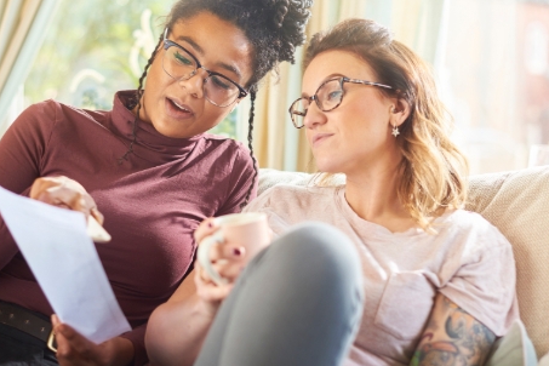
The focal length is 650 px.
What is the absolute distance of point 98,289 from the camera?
942 mm

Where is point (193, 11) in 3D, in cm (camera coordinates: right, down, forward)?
(-18, -39, 149)

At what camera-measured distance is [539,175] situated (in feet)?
4.71

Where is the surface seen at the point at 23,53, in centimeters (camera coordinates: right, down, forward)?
(-109, -56, 282)

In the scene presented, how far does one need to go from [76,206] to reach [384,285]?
22.4 inches

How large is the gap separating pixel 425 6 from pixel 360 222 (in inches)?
57.9

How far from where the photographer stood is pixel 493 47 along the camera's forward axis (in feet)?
8.41

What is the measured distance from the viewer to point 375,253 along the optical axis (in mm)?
1279

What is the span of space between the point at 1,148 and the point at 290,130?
1706 millimetres

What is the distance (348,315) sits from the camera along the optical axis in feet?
2.72

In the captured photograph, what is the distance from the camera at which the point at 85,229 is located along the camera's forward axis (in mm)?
917

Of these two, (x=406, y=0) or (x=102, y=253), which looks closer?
(x=102, y=253)

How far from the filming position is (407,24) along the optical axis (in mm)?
2573

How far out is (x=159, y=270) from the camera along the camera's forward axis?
140 centimetres

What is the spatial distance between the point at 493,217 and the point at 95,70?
94.9 inches

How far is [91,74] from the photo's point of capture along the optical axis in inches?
130

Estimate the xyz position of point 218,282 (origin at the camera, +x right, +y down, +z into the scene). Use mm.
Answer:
(-82, 147, 948)

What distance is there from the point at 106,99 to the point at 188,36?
1.99 metres

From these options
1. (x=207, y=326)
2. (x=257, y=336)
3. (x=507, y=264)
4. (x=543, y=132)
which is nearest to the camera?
(x=257, y=336)

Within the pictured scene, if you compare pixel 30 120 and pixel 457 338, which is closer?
pixel 457 338

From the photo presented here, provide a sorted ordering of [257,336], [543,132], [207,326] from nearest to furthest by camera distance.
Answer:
[257,336] → [207,326] → [543,132]

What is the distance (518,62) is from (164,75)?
5.23 ft

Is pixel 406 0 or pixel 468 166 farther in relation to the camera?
pixel 406 0
